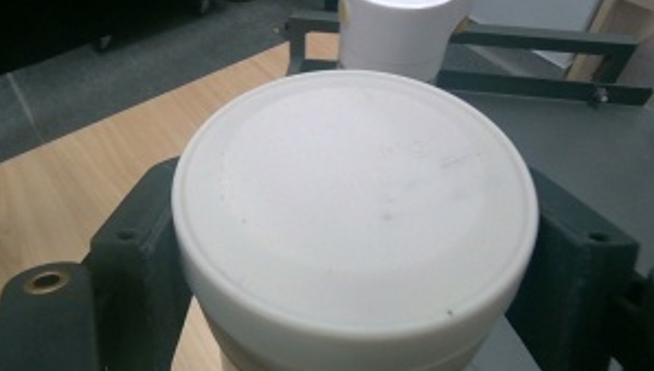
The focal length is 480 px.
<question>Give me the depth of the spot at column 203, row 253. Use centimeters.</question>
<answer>About 6.8 cm</answer>
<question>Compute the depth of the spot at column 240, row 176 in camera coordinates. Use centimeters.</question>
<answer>About 7.8 cm</answer>
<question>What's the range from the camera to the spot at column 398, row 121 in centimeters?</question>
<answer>About 8.7 cm</answer>
